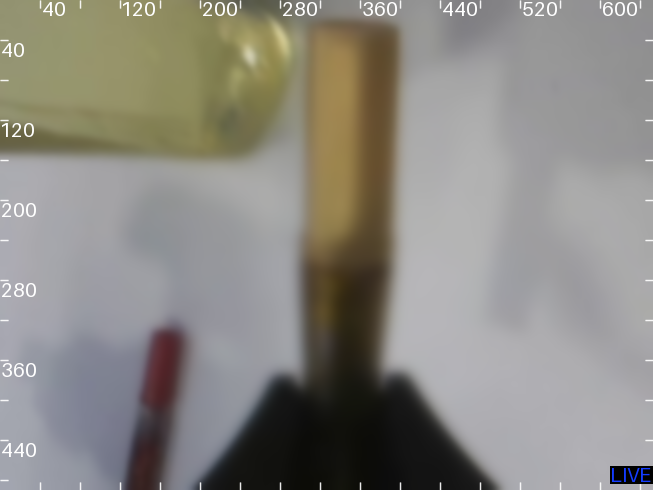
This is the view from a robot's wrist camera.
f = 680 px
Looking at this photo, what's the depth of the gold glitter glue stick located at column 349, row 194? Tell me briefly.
About 8.7 centimeters from the camera.
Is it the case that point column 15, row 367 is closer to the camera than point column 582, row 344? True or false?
false
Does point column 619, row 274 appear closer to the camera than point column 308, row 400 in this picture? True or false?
false
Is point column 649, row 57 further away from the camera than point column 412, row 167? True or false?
false
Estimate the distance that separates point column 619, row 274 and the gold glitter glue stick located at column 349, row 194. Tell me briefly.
About 15.9 centimeters, straight-line.
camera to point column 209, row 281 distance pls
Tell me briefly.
31.1 centimeters.
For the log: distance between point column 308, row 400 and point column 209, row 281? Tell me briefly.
roughly 21.4 centimeters
